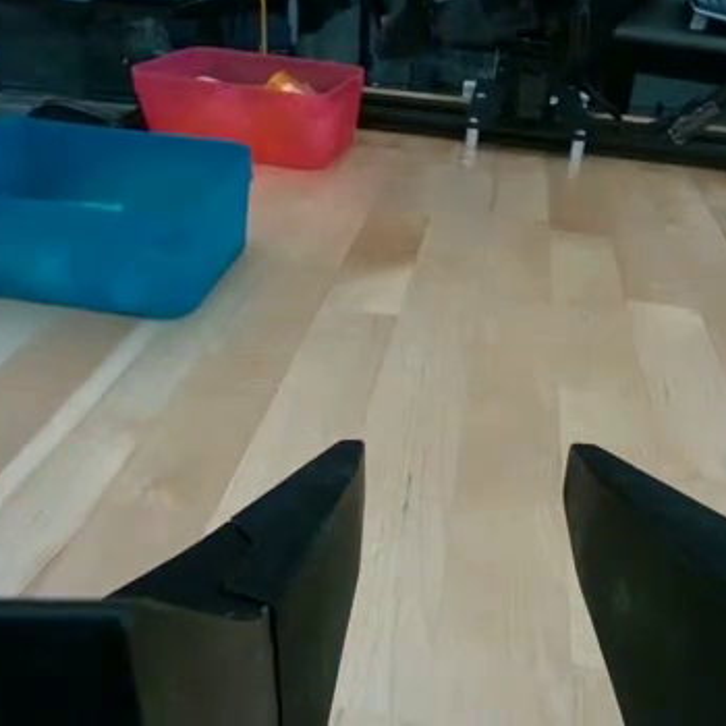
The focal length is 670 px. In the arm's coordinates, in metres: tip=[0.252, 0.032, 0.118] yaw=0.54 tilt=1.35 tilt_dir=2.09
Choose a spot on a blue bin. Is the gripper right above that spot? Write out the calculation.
Blue bin: pixel (42, 210)
Spot straight below the gripper: below the picture
Offset right in the picture ≈ -0.193 m
Offset up in the picture ≈ 0.251 m
Picture right, in the arm's axes = (cos(yaw), sin(yaw)) = (cos(0.54), sin(0.54)) = (0.858, 0.514)
Picture up, in the arm's axes = (-sin(yaw), cos(yaw)) = (-0.514, 0.858)
Move = offset right × picture right + offset up × picture up = -0.193 × (0.858, 0.514) + 0.251 × (-0.514, 0.858) = (-0.295, 0.116) m
Goal = tip + move = (0.252, 0.032) + (-0.295, 0.116) = (-0.043, 0.148) m
Length of the move = √((-0.295)² + 0.116²) = 0.317 m
Lined up (within 0.02 m)? 0.317 ≥ 0.02, so no
